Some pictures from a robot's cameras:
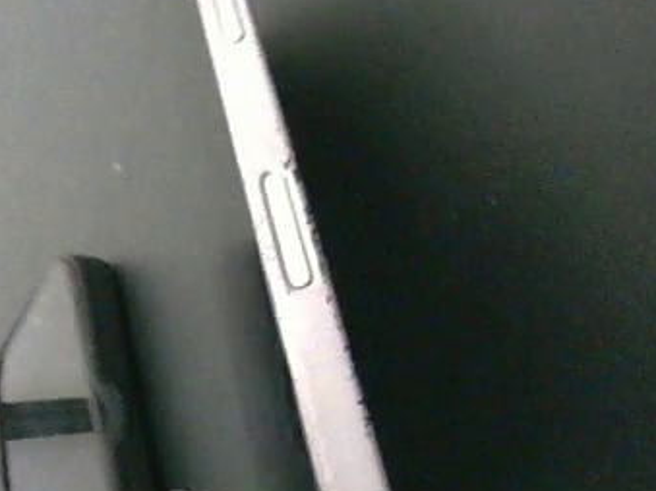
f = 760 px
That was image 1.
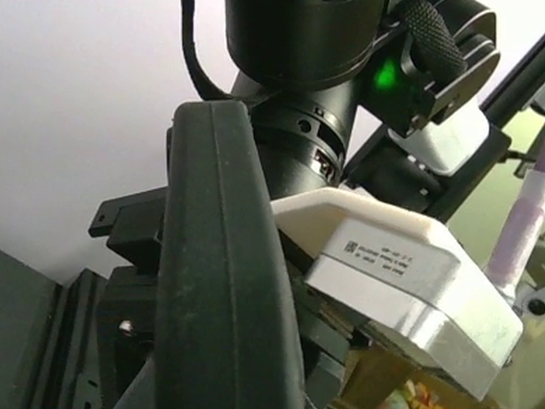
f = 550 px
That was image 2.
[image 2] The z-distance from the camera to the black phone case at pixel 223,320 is sixty millimetres.
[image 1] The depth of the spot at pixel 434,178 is one hundred thirty-one millimetres.
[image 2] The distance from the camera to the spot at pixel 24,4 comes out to five hundred seventy-six millimetres.
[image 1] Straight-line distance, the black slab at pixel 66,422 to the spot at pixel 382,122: one hundred twenty-four millimetres.
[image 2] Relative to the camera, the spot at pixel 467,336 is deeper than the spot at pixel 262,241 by sixty-five millimetres.
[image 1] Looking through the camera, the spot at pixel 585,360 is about one hundred six millimetres away.
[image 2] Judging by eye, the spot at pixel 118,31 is six hundred ten millimetres from the camera.
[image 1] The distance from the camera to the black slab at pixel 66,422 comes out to two hundred three millimetres.
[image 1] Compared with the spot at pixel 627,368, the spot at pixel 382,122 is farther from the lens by forty-two millimetres.
